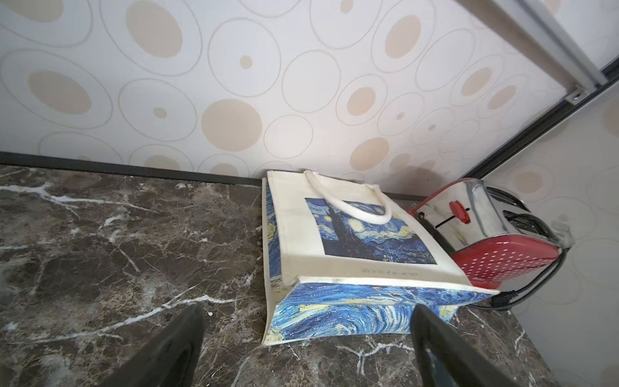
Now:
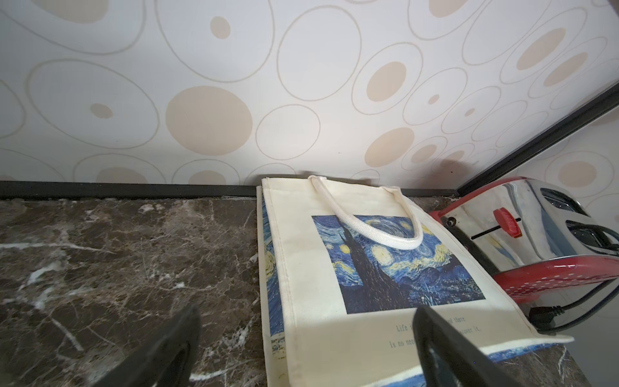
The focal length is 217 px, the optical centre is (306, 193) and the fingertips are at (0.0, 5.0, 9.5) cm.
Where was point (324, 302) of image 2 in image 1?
[309, 245]
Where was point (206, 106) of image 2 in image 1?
[231, 113]
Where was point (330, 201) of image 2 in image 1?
[320, 188]
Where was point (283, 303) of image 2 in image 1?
[280, 243]
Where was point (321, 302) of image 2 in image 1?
[307, 245]
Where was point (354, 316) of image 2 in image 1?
[330, 256]
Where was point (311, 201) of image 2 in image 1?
[305, 188]
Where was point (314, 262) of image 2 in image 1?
[304, 222]
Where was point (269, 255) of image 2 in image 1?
[271, 226]
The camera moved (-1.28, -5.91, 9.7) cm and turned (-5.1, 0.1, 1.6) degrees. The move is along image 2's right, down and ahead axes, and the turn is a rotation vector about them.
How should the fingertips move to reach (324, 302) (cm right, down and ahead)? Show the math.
Match in image 1: (309, 245)
Lens distortion: small
With the camera's turn undone = (309, 245) rotated by (5.1, -0.1, -1.6) degrees = (310, 225)
Shift in y = 225 - 302 = -77 px
Pixels from centre = 225 - 193 = 32 px
Depth = (focal length * move down - pixels from centre * move ahead) / shift = (217 * (-5.91) - 32 * 9.7) / (-77) = (-1282.47 - 310.4) / (-77) = -1592.87 / (-77) = 20.7 cm
Right of the camera: about 1.7 cm
Down from the camera: about 9.7 cm
From the fingertips = (right, down, depth) - fingertips = (1.7, 9.7, 20.7) - (0.0, 5.0, 9.5) = (1.7, 4.7, 11.2) cm
Between the fingers? no
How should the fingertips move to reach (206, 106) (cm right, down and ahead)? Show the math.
Match in image 1: (231, 113)
Lens distortion: small
With the camera's turn undone = (231, 113) rotated by (5.1, -0.1, -1.6) degrees = (225, 92)
Shift in x = 225 - 206 = 19 px
Pixels from centre = 225 - 306 = -81 px
Depth = (focal length * move right - pixels from centre * move ahead) / shift = (217 * (-1.28) - (-81) * 9.7) / 19 = (-277.76 - (-785.7)) / 19 = 507.94 / 19 = 26.7 cm
Right of the camera: about -12.3 cm
Down from the camera: about -10.0 cm
From the fingertips = (right, down, depth) - fingertips = (-12.3, -10.0, 26.7) - (0.0, 5.0, 9.5) = (-12.3, -15.0, 17.2) cm
Between the fingers? no
